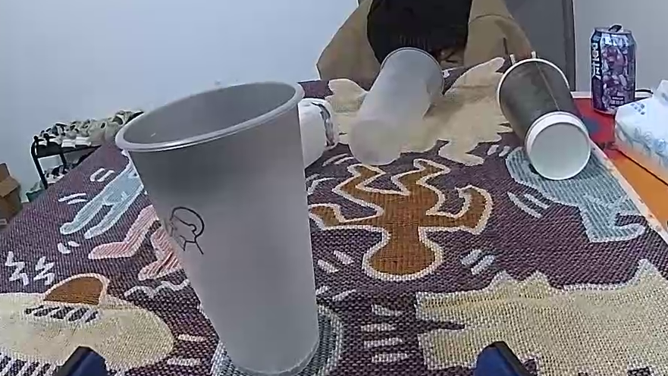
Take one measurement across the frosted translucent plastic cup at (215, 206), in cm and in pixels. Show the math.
Physical size ≈ 14.3 cm
Edge pixels: (207, 91), (225, 349)
Size in pixels = √((225 − 207)² + (349 − 91)²) = 259 px
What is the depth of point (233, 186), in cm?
18.7
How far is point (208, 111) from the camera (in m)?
0.243
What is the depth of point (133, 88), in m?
2.078
